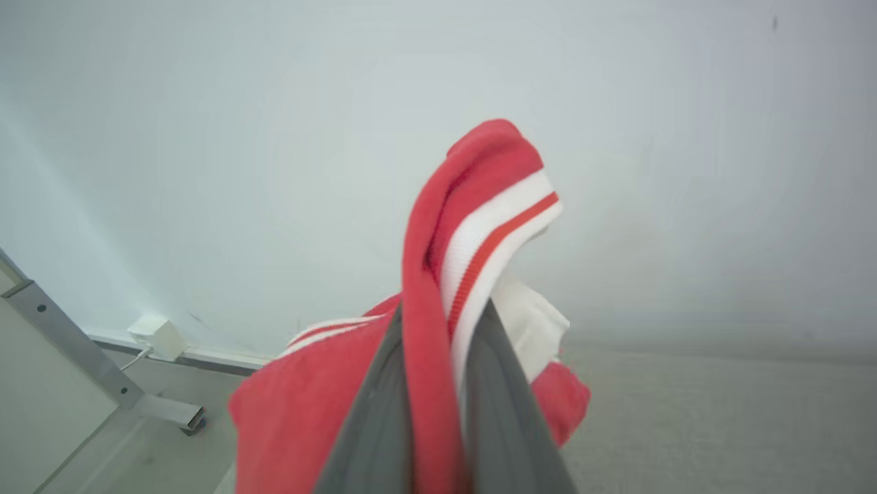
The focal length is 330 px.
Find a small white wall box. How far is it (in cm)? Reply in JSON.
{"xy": [153, 331], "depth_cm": 68.2}
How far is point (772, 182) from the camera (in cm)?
30.0
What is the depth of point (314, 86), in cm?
35.4
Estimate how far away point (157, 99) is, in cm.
40.5
